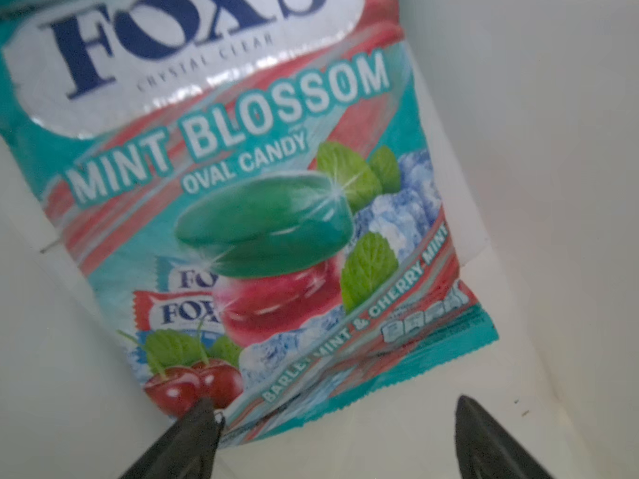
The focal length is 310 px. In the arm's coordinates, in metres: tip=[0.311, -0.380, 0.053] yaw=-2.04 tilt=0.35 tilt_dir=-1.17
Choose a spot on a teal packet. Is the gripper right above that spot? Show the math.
Teal packet: pixel (188, 84)
Going straight down, the gripper lands at: (318, 359)
Gap right in the image ≈ -0.037 m
Gap up in the image ≈ 0.089 m
Image right, in the arm's axes = (cos(yaw), sin(yaw)) = (cos(-2.04), sin(-2.04)) = (-0.452, -0.892)
Image up, in the arm's axes = (-sin(yaw), cos(yaw)) = (0.892, -0.452)
Move = gap right × image right + gap up × image up = -0.037 × (-0.452, -0.892) + 0.089 × (0.892, -0.452) = (0.096, -0.007) m
Goal = tip + move = (0.311, -0.380) + (0.096, -0.007) = (0.407, -0.387) m
Length of the move = √(0.096² + (-0.007)²) = 0.096 m
Lined up (within 0.02 m)? 0.096 ≥ 0.02, so no
